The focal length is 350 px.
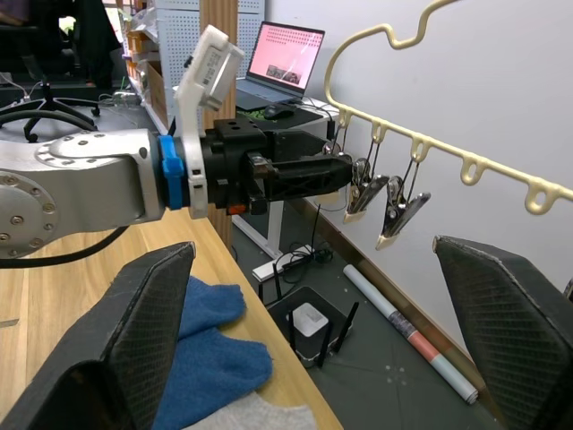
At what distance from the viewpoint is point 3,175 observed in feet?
0.551

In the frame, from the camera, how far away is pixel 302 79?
1194mm

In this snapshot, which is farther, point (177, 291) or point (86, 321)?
point (177, 291)

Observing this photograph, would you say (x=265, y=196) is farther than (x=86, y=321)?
Yes

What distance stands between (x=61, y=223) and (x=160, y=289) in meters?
0.150

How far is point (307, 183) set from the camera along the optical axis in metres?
0.235

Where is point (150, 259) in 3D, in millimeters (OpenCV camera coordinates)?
(-32, 11, 83)

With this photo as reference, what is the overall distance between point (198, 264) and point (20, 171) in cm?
30.1

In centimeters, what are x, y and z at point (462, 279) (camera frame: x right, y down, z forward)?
(4.6, 1.8, 9.1)

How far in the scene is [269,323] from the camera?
0.391 m

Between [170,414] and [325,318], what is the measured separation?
0.898 meters

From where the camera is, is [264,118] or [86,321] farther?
[264,118]

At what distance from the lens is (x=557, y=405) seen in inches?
2.46

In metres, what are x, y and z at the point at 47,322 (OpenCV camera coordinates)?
(-0.248, 0.114, 0.360)

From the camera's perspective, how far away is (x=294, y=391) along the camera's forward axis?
0.326m

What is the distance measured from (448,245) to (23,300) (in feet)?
1.458

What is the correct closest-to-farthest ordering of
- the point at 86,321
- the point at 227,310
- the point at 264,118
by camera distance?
the point at 86,321 < the point at 227,310 < the point at 264,118

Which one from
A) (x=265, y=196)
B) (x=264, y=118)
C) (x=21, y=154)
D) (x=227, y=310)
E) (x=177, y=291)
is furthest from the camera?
(x=264, y=118)

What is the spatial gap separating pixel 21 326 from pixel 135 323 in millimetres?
387

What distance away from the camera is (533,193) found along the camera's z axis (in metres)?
0.196

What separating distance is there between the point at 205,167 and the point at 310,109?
0.961 meters

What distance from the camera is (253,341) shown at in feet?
1.175

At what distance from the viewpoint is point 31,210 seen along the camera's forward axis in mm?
179
